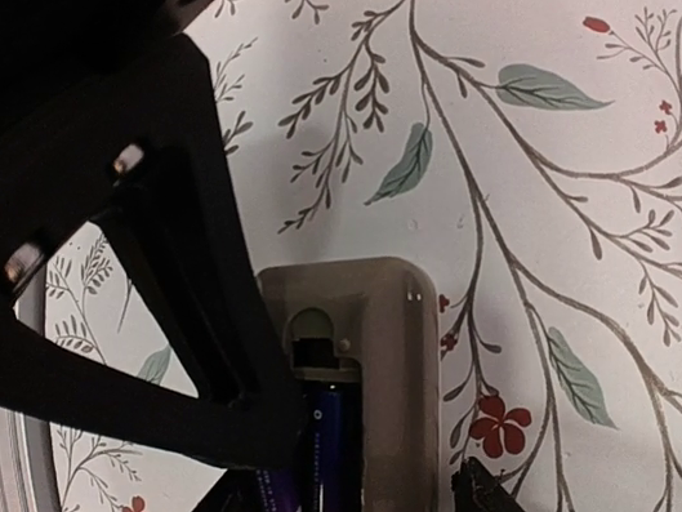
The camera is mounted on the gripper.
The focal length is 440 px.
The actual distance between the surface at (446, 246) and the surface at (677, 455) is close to 8.1 cm.
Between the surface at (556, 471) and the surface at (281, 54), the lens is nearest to the surface at (556, 471).
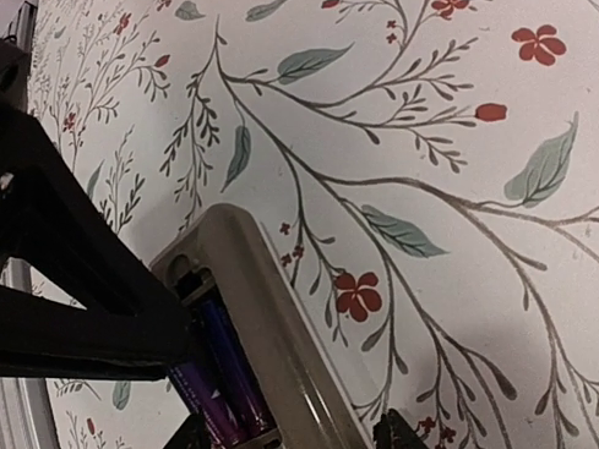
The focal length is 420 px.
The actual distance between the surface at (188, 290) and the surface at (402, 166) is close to 7.5 cm.
